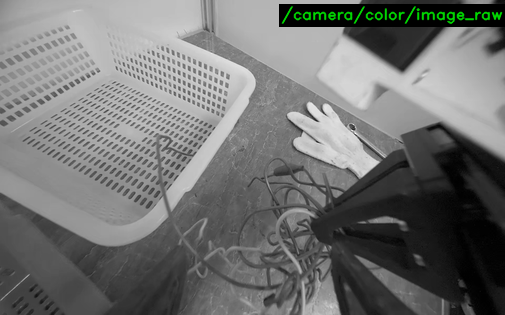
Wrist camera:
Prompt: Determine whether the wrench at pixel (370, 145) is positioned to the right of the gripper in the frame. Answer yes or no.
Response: yes

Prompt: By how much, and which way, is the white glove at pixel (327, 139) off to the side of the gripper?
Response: 0.148 m right, roughly.

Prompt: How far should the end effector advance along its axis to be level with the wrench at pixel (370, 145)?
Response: 0.282 m ahead.

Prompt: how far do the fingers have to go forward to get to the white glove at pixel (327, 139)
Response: Still 0.268 m.

